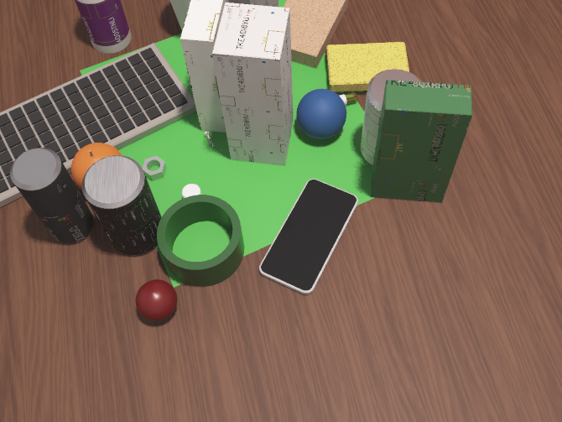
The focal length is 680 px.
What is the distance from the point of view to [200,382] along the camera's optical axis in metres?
0.739

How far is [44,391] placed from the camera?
74.0cm

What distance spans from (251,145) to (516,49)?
1.338 feet

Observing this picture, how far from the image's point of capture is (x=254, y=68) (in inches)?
27.90

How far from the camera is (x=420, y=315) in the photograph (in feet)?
2.513

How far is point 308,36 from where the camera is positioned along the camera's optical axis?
3.072 feet

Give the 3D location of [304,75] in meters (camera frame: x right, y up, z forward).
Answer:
(0.033, 0.187, 0.936)

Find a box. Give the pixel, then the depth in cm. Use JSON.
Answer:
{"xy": [255, 80], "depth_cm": 72.7}

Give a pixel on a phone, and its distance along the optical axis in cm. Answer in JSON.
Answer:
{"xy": [309, 237], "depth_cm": 80.8}

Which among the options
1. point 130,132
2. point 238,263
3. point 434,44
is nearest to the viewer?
point 238,263

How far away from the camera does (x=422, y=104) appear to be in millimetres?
685

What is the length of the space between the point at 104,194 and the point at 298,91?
1.077 ft

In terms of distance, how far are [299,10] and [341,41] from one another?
73 mm

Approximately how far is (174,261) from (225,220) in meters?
0.087

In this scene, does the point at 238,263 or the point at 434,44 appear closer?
the point at 238,263

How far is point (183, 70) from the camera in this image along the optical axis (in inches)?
37.26

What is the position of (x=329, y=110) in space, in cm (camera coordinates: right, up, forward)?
(5.9, 12.3, 83.3)

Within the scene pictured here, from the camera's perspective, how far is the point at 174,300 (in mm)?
752

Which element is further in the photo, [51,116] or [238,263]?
[51,116]
